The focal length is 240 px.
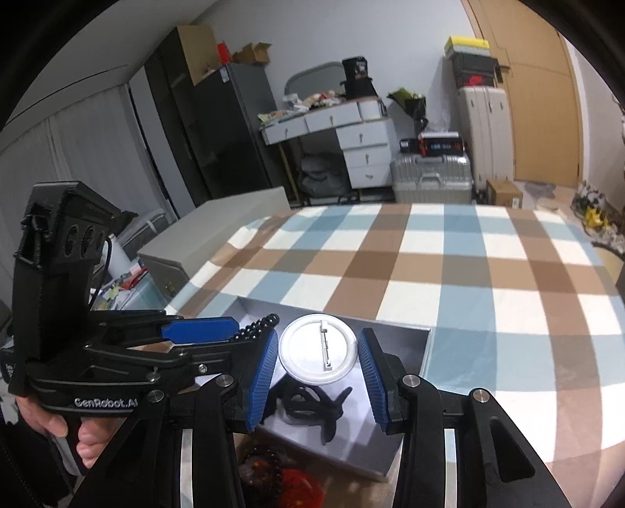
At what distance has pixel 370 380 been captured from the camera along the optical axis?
0.293 feet

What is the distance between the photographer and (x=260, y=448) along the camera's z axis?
0.141m

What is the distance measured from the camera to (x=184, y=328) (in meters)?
0.151

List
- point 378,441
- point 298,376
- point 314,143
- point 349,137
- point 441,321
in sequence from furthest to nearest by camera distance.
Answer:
point 314,143, point 349,137, point 441,321, point 378,441, point 298,376

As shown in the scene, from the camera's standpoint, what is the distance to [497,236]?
28.9 cm

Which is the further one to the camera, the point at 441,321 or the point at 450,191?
the point at 450,191

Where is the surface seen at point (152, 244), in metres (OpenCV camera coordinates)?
(-0.525, -0.086, 0.626)

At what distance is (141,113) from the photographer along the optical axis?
1.899 m

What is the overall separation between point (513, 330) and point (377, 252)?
214 mm

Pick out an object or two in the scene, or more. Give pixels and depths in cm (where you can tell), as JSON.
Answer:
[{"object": "round white pin badge", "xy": [318, 350], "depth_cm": 12.0}, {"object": "dark red bead bracelet", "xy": [277, 479]}, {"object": "grey open box", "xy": [414, 354], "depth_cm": 15.9}]

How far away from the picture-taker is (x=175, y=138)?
2.047 m

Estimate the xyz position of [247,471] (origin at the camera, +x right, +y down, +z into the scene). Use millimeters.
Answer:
(-52, 144, 123)

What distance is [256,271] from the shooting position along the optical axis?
38.9 cm

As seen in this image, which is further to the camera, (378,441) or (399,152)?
(399,152)

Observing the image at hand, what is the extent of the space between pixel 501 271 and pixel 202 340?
324 mm

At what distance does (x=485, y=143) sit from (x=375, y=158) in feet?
2.472

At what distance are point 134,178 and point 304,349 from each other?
360.3cm

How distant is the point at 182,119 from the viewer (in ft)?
6.049
